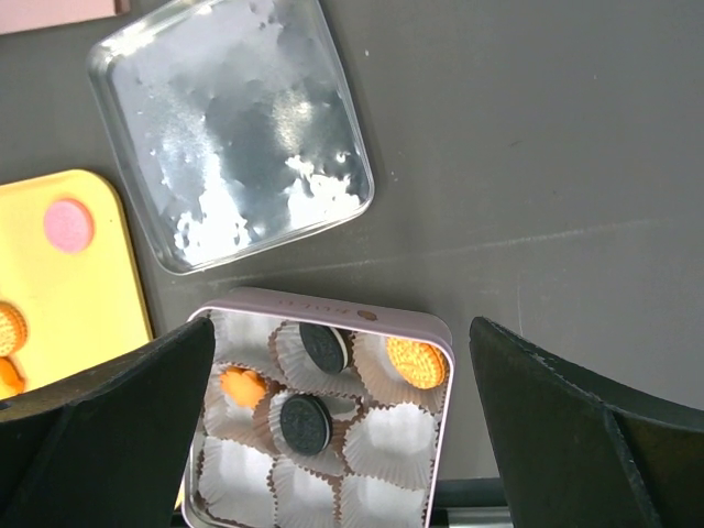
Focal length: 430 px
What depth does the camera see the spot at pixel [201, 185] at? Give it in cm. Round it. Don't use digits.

thirty-four centimetres

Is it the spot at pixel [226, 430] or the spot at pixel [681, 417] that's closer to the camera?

the spot at pixel [681, 417]

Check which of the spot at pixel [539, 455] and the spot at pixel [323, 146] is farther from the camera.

the spot at pixel [323, 146]

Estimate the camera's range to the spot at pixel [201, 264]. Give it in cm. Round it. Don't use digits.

thirty-five centimetres

